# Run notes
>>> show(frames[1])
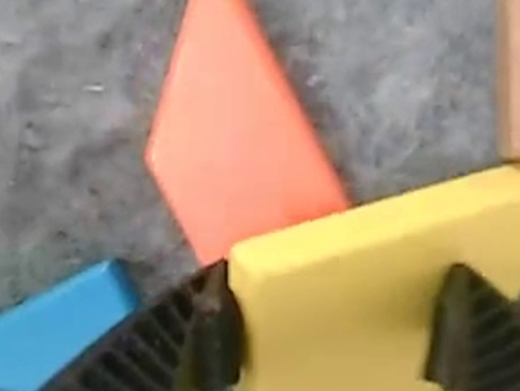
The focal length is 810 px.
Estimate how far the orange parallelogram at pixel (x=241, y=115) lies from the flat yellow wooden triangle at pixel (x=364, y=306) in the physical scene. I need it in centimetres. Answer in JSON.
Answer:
{"result_cm": 3.7}
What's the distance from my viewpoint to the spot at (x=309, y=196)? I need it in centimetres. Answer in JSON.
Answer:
{"result_cm": 13.5}
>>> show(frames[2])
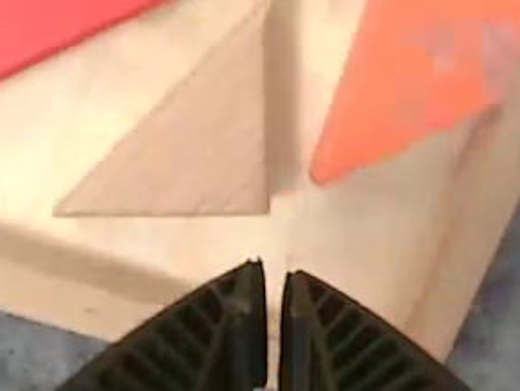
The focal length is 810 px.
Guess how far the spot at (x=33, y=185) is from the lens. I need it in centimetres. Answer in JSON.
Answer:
{"result_cm": 13.8}
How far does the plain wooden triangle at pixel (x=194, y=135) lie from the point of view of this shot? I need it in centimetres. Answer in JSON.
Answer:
{"result_cm": 13.0}
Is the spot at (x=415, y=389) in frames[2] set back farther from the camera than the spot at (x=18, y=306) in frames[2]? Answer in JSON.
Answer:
{"result": false}
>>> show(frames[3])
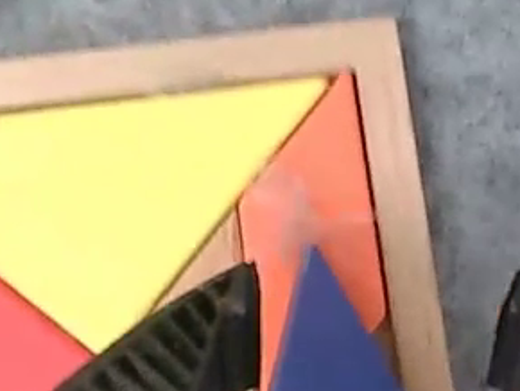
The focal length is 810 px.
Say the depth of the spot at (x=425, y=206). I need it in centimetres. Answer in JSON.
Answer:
{"result_cm": 16.6}
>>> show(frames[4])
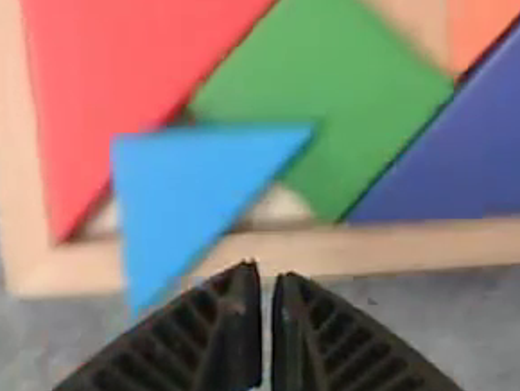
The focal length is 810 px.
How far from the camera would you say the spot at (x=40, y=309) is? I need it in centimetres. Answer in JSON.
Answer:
{"result_cm": 17.1}
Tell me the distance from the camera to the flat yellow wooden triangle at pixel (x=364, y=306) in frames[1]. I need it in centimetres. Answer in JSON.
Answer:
{"result_cm": 12.4}
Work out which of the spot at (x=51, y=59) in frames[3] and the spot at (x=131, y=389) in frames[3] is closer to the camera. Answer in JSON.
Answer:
{"result": "spot at (x=131, y=389) in frames[3]"}
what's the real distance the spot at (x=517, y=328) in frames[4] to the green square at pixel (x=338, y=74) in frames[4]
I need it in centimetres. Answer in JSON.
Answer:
{"result_cm": 6.7}
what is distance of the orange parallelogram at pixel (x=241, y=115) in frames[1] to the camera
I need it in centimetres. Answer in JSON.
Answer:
{"result_cm": 13.3}
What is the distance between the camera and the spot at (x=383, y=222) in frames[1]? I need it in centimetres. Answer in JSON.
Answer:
{"result_cm": 12.6}
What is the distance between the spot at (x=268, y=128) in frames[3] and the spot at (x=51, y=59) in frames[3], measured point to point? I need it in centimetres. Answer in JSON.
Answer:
{"result_cm": 4.7}
